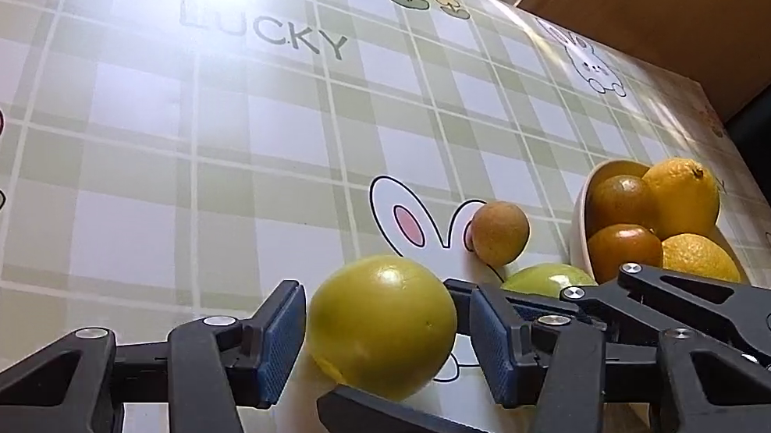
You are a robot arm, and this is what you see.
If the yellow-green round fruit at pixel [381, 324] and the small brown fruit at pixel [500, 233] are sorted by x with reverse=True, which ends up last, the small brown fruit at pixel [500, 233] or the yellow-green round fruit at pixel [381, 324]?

the yellow-green round fruit

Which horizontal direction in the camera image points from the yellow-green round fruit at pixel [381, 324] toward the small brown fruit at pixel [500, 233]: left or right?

right

